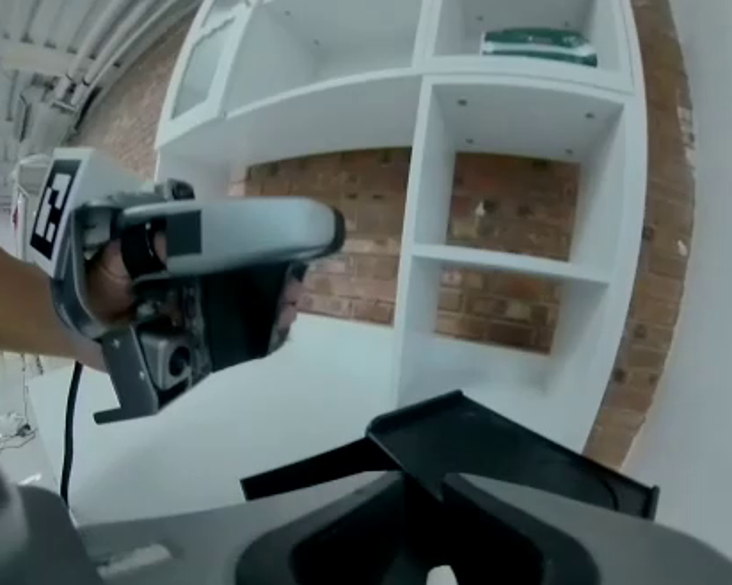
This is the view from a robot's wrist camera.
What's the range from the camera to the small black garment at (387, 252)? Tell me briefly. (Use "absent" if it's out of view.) absent
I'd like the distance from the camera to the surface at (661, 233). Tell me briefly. Looking through the camera, the surface at (661, 233) is about 16.0 inches away.
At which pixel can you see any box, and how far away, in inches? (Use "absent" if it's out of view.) (539, 463), 7.2 inches
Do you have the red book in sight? Nope.
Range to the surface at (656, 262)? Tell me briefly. From the viewpoint of this photo, the surface at (656, 262) is 16.4 inches away.
